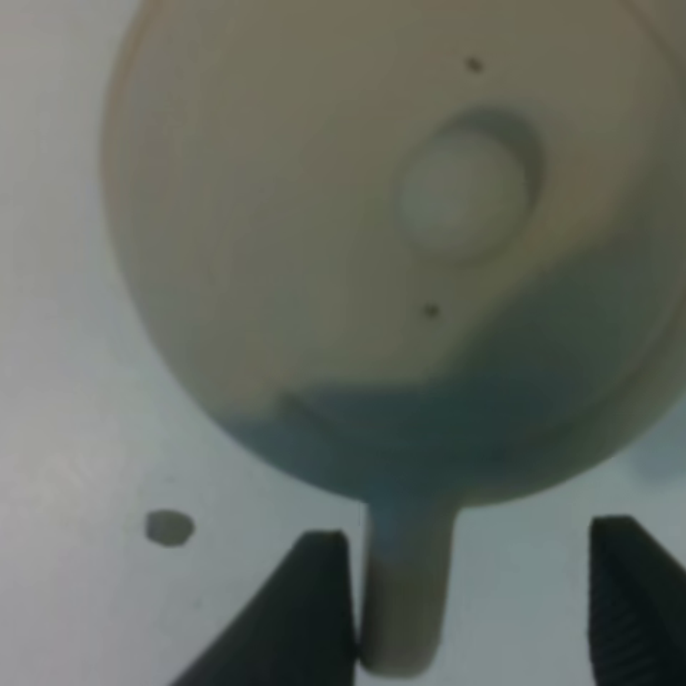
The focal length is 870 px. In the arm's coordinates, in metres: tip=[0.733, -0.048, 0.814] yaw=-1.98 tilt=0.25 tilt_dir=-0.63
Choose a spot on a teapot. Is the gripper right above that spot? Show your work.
Teapot: at (429, 243)
Spot straight below the gripper: (423, 465)
Error right in the image ~ 0.000 m
Error up in the image ~ 0.042 m
Image right, in the arm's axes = (cos(yaw), sin(yaw)) = (cos(-1.98), sin(-1.98)) = (-0.398, -0.917)
Image up, in the arm's axes = (-sin(yaw), cos(yaw)) = (0.917, -0.398)
Move = error right * image right + error up * image up = 0.000 * (-0.398, -0.917) + 0.042 * (0.917, -0.398) = (0.039, -0.017) m
Target = tip + move = (0.733, -0.048) + (0.039, -0.017) = (0.772, -0.065) m
Distance to move = sqrt(0.039**2 + (-0.017)**2) = 0.043 m
Lined up (within 0.02 m)? 0.043 >= 0.02, so no
